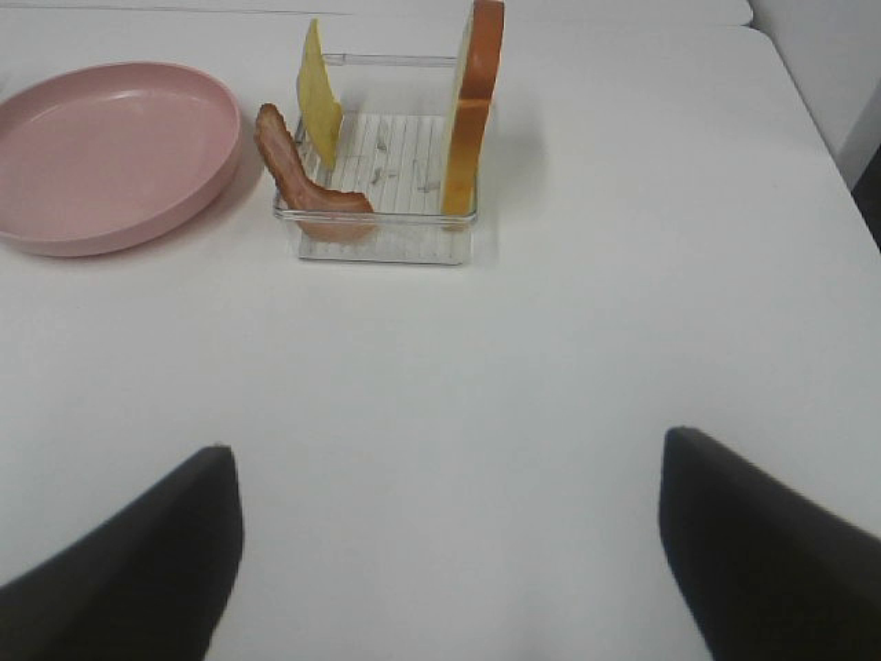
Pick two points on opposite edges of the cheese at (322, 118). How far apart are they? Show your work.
Real size ~ 8.8 cm
Edge pixels: (303, 46), (335, 163)
Apparent size = sqrt((335 - 303)**2 + (163 - 46)**2) = 121 px
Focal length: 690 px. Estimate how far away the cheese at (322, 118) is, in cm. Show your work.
Distance = focal length * real size / apparent size = 690 * 8.8 / 121 = 50.2 cm
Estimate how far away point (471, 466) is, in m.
0.378
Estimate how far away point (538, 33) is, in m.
0.663
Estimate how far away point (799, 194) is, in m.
0.519
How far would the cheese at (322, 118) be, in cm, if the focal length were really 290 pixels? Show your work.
Distance = focal length * real size / apparent size = 290 * 8.8 / 121 = 21.1 cm
